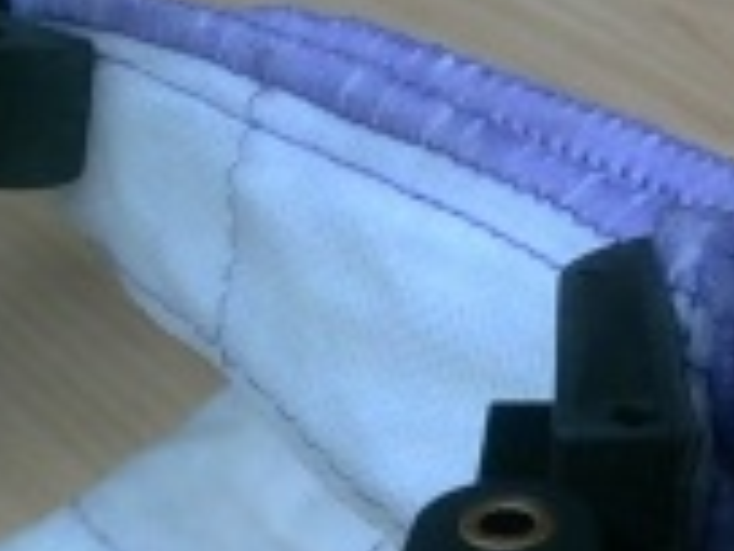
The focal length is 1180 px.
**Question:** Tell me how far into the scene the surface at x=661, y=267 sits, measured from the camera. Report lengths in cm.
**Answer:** 9.3 cm.

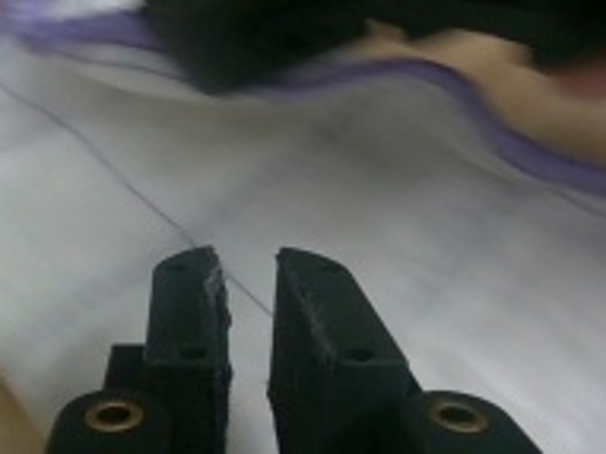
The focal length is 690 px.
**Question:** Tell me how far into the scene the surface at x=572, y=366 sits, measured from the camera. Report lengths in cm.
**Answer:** 16.5 cm.

